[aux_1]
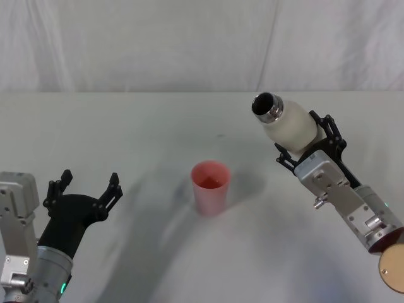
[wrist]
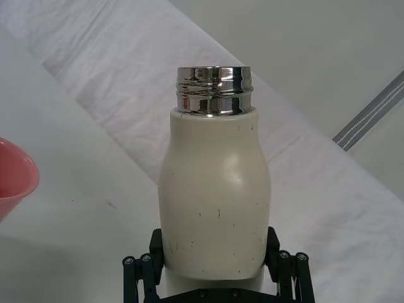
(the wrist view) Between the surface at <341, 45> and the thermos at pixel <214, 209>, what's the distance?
77.6cm
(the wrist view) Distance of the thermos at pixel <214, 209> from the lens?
11.9cm
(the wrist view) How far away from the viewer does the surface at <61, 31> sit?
64.2cm
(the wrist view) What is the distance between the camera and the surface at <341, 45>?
70.2cm
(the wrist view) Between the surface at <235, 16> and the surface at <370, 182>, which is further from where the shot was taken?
The surface at <235, 16>
